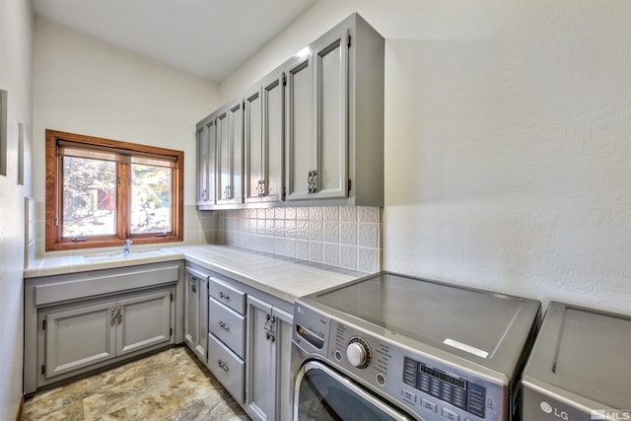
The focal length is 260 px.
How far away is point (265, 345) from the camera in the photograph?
1.40 m

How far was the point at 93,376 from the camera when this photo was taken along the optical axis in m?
1.93

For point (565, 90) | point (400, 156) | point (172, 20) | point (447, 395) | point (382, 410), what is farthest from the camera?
point (172, 20)

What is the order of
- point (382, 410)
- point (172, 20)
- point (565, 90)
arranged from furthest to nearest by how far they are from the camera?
point (172, 20)
point (565, 90)
point (382, 410)

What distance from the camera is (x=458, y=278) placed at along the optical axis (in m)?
1.22

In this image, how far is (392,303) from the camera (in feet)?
3.30

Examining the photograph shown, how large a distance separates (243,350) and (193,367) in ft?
2.77

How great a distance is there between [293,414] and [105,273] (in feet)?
5.88

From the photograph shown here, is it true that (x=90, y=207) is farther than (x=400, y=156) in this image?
Yes

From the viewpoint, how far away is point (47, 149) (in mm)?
2084

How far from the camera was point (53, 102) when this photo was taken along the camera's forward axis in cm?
211

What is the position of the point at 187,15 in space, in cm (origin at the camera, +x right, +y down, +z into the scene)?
(-98, -151, 199)

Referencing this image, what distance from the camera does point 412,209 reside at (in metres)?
1.39

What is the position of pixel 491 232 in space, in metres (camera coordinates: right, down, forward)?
(0.77, 0.10, 1.14)

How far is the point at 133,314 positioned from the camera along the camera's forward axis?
6.88ft

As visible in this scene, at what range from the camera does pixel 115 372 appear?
6.50ft

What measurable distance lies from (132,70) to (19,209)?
1678 mm

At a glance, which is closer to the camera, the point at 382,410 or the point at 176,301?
the point at 382,410

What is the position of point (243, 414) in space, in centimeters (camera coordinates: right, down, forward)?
(-45, 127, 161)

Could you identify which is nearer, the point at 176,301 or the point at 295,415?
the point at 295,415

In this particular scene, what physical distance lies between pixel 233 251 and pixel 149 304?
78 centimetres

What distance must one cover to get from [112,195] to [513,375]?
9.93 feet

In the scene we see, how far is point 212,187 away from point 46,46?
1656mm
